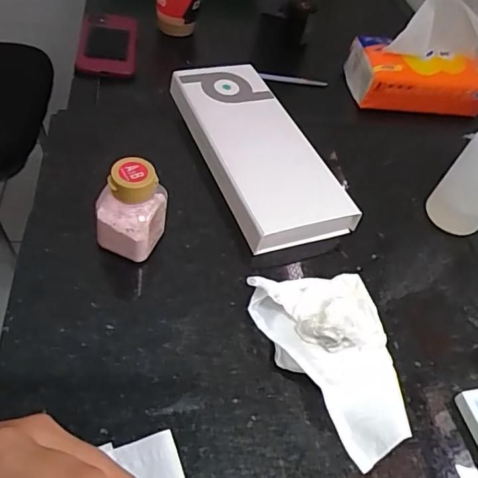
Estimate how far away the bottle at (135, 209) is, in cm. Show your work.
Endpoints: (133, 156), (133, 262)
Physical size ≈ 7.5 cm
Size in pixels = 262 − 156 = 106 px
Focal length ≈ 470 px
Depth = focal length × physical size / size in pixels = 470 × 7.5 / 106 = 33.3 cm
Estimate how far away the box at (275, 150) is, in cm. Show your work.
Endpoints: (219, 66), (311, 242)
Physical size ≈ 18.1 cm
Size in pixels = √((311 − 219)² + (242 − 66)²) = 199 px
Depth = focal length × physical size / size in pixels = 470 × 18.1 / 199 = 42.7 cm
